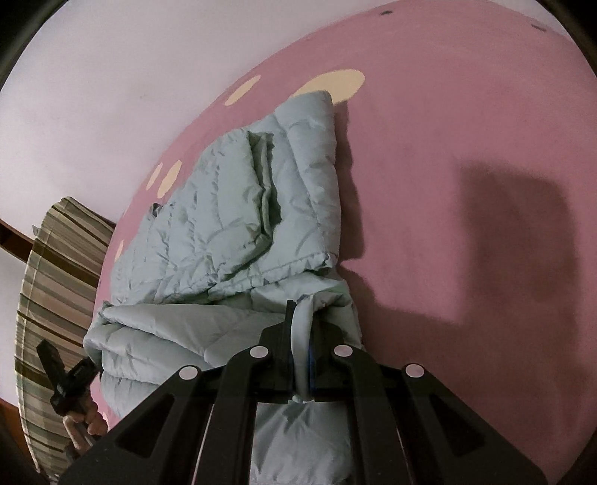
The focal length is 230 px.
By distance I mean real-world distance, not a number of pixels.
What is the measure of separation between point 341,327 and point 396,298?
0.104 ft

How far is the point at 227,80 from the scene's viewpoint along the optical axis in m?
0.511

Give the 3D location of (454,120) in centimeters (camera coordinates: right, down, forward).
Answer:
(11.3, -9.6, 11.9)

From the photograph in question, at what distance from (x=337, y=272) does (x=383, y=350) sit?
0.053 meters

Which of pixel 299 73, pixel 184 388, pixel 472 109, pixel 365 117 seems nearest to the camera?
pixel 184 388

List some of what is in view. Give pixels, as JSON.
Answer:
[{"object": "striped cushion", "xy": [56, 284]}]

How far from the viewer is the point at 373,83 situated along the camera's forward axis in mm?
184

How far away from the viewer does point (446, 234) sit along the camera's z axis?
4.05 inches

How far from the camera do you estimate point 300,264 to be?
124 mm

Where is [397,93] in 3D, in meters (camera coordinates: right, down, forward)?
(0.090, -0.144, 0.160)

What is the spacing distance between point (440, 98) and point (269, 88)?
30.7 cm

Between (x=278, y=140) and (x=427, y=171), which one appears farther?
(x=278, y=140)

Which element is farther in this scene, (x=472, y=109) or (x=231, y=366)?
(x=472, y=109)

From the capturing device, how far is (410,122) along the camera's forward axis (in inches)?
5.57

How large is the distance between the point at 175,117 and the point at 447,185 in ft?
2.609

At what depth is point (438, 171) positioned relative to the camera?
0.117 metres

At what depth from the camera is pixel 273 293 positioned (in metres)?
0.138

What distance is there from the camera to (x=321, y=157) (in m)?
0.145
